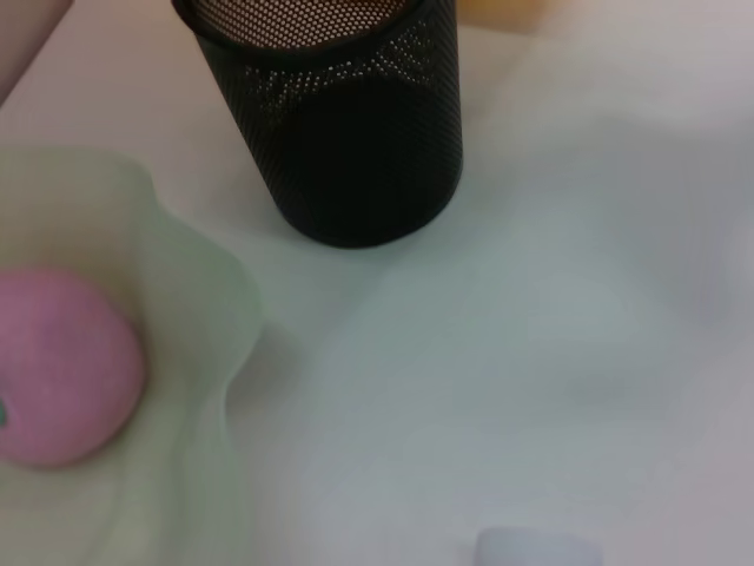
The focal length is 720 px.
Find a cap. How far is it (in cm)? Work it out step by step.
Pixel: (536, 550)
Edges: (475, 546), (597, 546)
Size in the image = 597 - 475 = 122 px
Actual size ≈ 3.6 cm
Depth = focal length * actual size / size in the image = 720 * 3.6 / 122 = 21.2 cm
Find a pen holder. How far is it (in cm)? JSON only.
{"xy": [335, 119], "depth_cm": 20.7}
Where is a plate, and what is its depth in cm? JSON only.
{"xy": [177, 353], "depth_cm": 24.6}
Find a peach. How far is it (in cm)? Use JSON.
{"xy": [59, 366], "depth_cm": 22.0}
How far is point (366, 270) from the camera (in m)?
0.268
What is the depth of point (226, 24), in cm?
19.6
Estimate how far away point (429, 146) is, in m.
0.237
